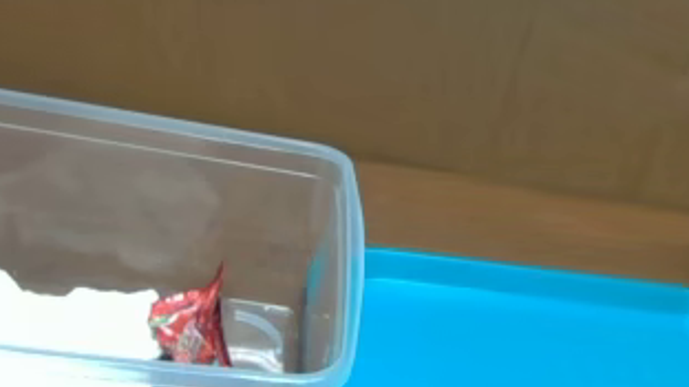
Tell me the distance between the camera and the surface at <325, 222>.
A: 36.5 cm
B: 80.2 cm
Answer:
A: 36.5 cm
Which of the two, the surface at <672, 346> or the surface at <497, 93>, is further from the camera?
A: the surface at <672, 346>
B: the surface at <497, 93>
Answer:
B: the surface at <497, 93>
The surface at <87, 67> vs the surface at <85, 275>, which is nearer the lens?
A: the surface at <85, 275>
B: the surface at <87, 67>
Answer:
A: the surface at <85, 275>
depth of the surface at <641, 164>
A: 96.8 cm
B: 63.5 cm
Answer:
B: 63.5 cm
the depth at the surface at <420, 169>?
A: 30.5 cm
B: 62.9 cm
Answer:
B: 62.9 cm
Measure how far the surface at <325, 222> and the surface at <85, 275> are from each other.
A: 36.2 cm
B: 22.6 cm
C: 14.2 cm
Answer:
C: 14.2 cm
